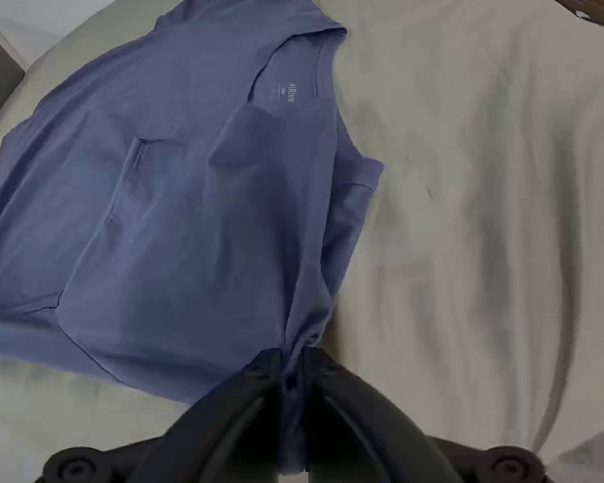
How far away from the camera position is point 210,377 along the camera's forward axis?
14.2 cm

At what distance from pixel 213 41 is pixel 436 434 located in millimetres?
397

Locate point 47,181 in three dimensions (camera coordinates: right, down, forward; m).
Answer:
(-0.294, -0.067, 0.252)

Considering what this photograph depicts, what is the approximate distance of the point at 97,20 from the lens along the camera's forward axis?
57.6cm

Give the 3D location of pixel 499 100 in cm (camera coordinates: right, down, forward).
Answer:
(15.7, -10.9, 18.2)

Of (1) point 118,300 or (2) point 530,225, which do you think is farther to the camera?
(1) point 118,300

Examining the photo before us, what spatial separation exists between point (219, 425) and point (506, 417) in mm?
143

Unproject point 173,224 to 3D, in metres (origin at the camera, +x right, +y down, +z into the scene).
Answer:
(-0.086, -0.011, 0.185)

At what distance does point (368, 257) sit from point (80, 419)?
24.3 cm

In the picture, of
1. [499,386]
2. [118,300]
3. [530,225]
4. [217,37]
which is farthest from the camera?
[217,37]

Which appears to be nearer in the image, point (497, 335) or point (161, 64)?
point (497, 335)

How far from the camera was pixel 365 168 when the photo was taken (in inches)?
7.06

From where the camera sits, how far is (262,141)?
0.185 metres

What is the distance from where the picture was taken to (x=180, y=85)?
25.3 centimetres

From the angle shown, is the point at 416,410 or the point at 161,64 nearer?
the point at 416,410

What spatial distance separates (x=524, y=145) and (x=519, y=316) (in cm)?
12.0

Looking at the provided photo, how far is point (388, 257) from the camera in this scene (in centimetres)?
15.6

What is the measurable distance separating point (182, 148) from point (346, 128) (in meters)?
0.127

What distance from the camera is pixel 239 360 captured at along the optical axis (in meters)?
0.142

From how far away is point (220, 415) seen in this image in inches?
2.61

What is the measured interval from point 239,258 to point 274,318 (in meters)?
0.040

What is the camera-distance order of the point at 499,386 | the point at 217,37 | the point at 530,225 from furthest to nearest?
1. the point at 217,37
2. the point at 530,225
3. the point at 499,386

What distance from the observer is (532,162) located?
157 millimetres
